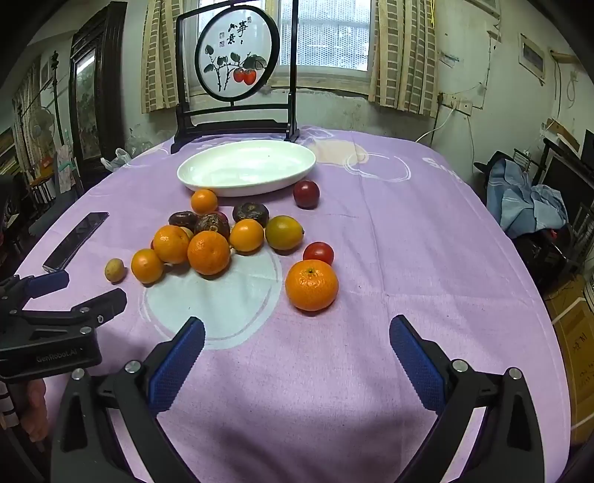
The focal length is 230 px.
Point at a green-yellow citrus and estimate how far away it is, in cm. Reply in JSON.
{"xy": [283, 232], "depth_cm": 23.7}
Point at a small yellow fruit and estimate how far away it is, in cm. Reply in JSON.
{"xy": [114, 270], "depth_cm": 19.9}
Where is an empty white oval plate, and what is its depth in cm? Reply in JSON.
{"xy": [246, 166], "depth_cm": 42.7}
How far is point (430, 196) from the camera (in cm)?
36.0
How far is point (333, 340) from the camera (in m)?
0.177
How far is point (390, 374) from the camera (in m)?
0.150
